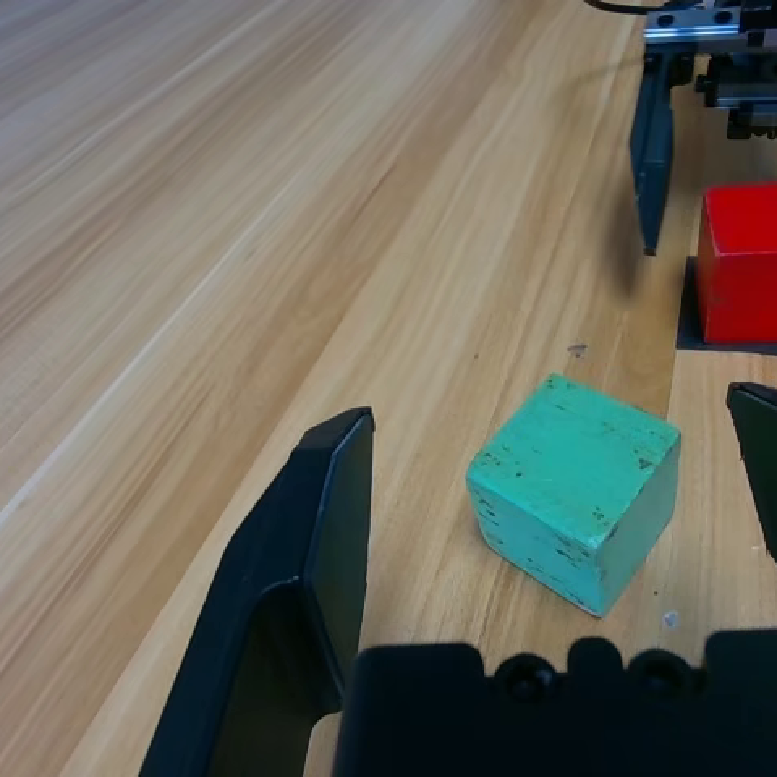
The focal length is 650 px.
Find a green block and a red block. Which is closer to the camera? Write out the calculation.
Green block: pixel (573, 484), depth ≈ 16.2 cm
Red block: pixel (774, 242), depth ≈ 20.3 cm
Comparison: 16.2 < 20.3
Closer: green block
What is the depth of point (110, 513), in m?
0.226
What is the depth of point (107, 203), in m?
0.378
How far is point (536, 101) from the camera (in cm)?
38.5
